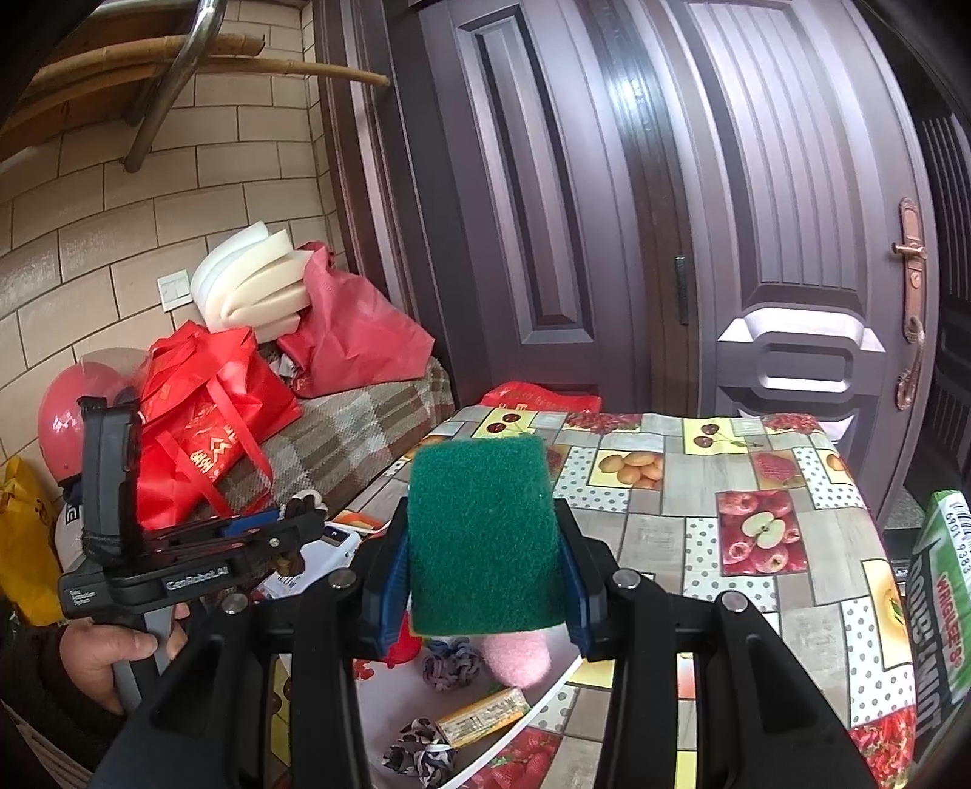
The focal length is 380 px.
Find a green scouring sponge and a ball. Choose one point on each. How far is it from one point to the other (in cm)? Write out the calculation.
Green scouring sponge: pixel (483, 532), depth: about 9.6 cm
Ball: pixel (517, 658), depth: about 27.7 cm
Difference in the image plane: about 18.9 cm
Depth difference = 27.7 - 9.6 = 18.1 cm
Distance = sqrt(difference in the image plane^2 + depth difference^2) = sqrt(18.9^2 + 18.1^2) = 26.2 cm
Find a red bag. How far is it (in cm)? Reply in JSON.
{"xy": [213, 398], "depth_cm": 48.1}
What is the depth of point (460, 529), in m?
0.096
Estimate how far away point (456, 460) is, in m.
0.108
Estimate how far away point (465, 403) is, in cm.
105.1
